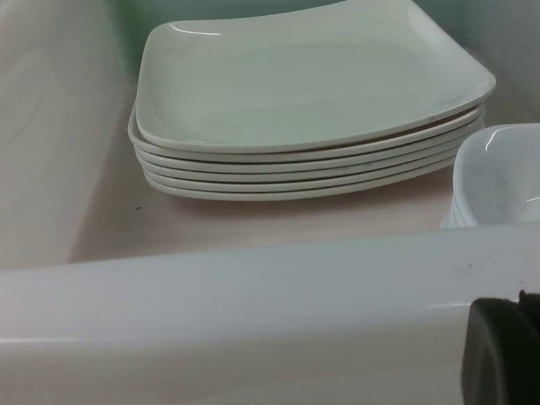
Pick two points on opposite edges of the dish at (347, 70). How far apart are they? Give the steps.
True span ≈ 23.5 cm
Edges: (136, 100), (468, 54)
Apparent span = √((468 - 136)² + (100 - 54)²) = 335 px
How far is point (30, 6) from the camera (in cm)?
39.1
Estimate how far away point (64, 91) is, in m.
0.423
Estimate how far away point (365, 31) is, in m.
0.536
